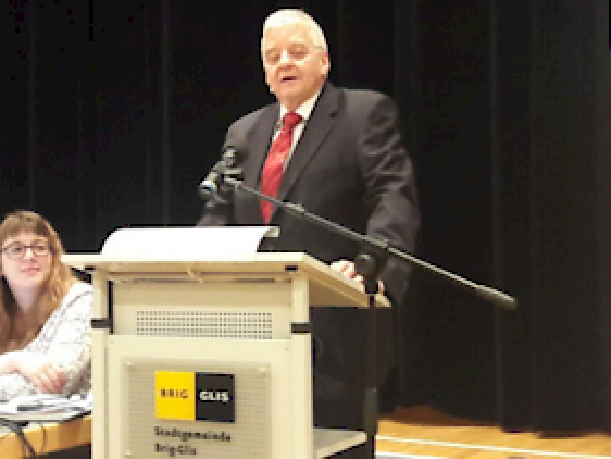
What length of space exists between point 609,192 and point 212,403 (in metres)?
2.44

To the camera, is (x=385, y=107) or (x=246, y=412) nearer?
(x=246, y=412)

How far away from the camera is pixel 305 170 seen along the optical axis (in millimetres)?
2717

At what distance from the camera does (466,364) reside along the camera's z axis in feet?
14.0

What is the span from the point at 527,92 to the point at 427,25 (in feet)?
1.58

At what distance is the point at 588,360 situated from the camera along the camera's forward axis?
400 centimetres

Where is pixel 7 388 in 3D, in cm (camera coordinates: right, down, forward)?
(-73, 39, 270)

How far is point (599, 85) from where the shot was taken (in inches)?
157

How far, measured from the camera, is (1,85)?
18.0 feet

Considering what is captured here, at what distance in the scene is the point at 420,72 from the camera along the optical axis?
4309 mm

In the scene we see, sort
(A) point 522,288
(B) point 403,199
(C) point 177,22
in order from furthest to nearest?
(C) point 177,22
(A) point 522,288
(B) point 403,199

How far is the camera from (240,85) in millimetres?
4776

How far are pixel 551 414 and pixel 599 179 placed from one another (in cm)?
86

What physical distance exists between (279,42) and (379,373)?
875 mm

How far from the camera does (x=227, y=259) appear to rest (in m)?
1.89

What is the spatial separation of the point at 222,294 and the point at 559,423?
92.7 inches

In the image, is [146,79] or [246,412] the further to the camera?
[146,79]

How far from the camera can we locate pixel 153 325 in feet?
6.65

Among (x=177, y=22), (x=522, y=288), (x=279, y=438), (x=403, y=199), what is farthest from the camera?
(x=177, y=22)

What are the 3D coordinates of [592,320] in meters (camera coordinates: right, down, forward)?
(1.02, 0.33, 4.02)

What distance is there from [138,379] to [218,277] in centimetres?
25

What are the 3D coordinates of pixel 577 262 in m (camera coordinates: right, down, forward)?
(0.98, 0.12, 4.05)

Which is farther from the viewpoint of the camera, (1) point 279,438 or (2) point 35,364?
(2) point 35,364
